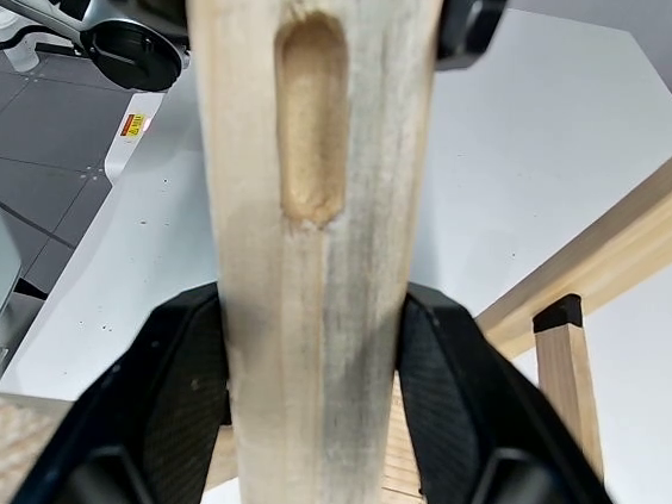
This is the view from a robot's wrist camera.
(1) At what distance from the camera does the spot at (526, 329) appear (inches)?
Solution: ~8.8 in
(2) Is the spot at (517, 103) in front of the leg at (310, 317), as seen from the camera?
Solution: No
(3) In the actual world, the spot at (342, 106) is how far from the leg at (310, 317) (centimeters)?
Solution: ~4.1 cm
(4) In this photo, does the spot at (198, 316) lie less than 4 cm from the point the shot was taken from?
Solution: No
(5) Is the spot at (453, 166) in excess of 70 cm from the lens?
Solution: No
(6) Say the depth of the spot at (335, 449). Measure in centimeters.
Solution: ~8.9 cm
